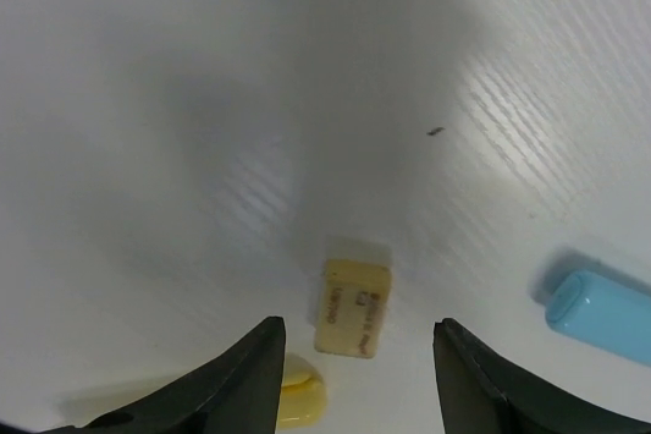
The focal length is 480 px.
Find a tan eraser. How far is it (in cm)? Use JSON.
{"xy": [353, 307], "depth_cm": 16.2}
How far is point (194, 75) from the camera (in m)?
0.136
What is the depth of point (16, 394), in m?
0.203
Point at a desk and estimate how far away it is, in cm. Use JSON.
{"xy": [126, 164], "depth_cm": 15.0}
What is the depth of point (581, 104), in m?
0.137
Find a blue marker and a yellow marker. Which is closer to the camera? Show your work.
Blue marker: at (633, 323), depth ≈ 15.8 cm
Yellow marker: at (294, 402), depth ≈ 18.4 cm
Depths: 15.8 < 18.4
Answer: blue marker
